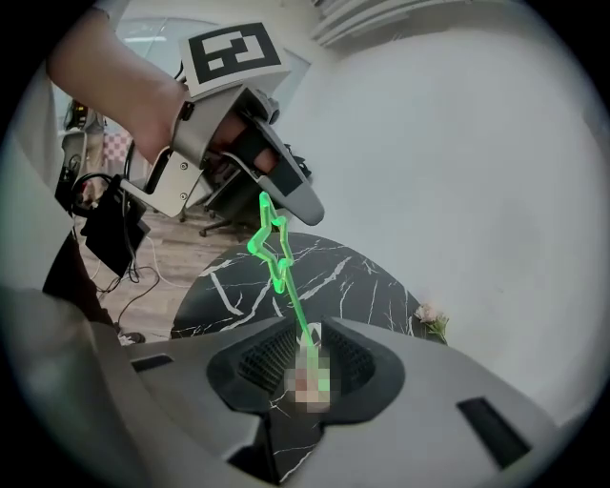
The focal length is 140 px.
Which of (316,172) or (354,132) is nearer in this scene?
(354,132)

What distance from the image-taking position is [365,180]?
0.889 meters

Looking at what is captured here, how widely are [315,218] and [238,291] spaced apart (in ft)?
0.704

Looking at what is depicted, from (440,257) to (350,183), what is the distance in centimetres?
75.9

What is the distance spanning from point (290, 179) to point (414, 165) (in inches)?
34.16

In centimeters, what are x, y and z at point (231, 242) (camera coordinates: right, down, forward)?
(-84.1, -2.5, 149.3)

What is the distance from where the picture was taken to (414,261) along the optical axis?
613 millimetres

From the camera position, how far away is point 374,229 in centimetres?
81.3

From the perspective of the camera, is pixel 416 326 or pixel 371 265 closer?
pixel 416 326

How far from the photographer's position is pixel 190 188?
0.329 feet

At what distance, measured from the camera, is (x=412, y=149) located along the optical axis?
0.625 m

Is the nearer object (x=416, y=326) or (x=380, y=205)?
(x=416, y=326)

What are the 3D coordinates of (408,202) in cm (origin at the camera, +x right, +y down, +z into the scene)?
(53.2, -22.3, 65.5)

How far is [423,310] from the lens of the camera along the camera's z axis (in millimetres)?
451

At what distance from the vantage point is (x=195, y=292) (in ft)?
0.691

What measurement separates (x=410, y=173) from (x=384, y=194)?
188mm

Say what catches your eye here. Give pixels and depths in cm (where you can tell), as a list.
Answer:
- cup (313, 333)
- table (362, 275): 55.4 cm
- stick (289, 287)

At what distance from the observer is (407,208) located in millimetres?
658
